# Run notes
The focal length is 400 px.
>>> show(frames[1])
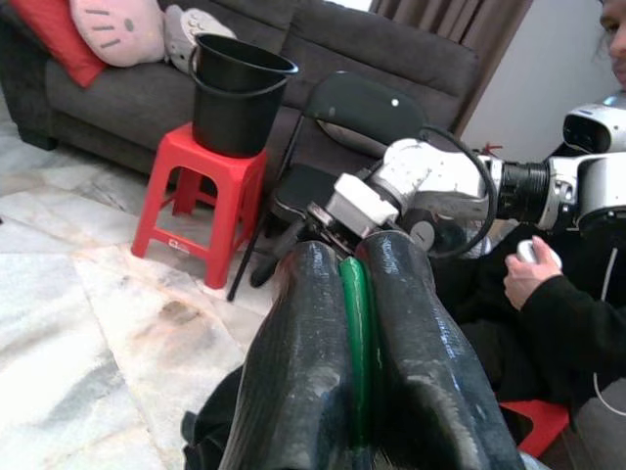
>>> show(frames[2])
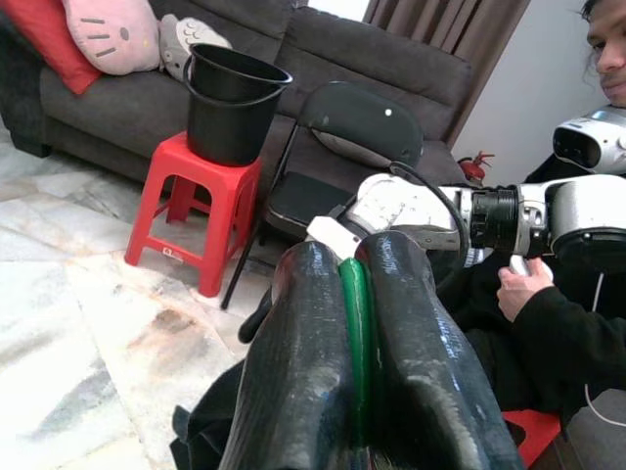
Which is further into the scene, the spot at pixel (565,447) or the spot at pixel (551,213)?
the spot at pixel (565,447)
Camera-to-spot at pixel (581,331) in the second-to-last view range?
589 mm
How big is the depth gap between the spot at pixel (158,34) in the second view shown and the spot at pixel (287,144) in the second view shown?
256 mm
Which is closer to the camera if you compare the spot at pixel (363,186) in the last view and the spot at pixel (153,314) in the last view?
the spot at pixel (363,186) in the last view
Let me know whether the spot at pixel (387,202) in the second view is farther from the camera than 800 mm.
no
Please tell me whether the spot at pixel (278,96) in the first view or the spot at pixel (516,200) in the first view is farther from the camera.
the spot at pixel (278,96) in the first view
